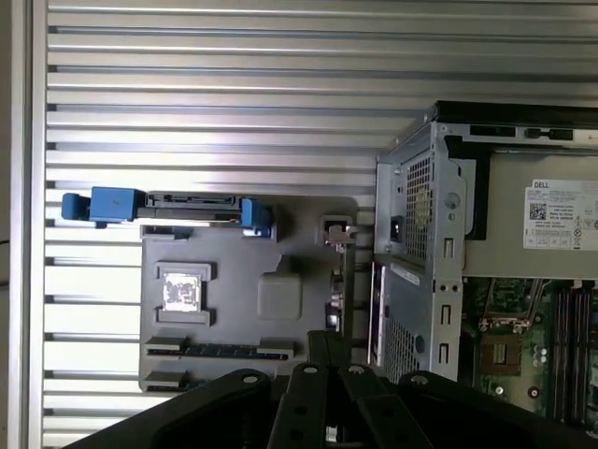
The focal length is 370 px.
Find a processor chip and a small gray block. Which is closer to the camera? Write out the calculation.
Processor chip: at (182, 290), depth ≈ 36.0 cm
Small gray block: at (278, 295), depth ≈ 23.5 cm
Depths: 23.5 < 36.0
Closer to the camera: small gray block
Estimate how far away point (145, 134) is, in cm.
37.8
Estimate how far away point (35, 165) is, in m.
0.377
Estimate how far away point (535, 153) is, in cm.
22.2
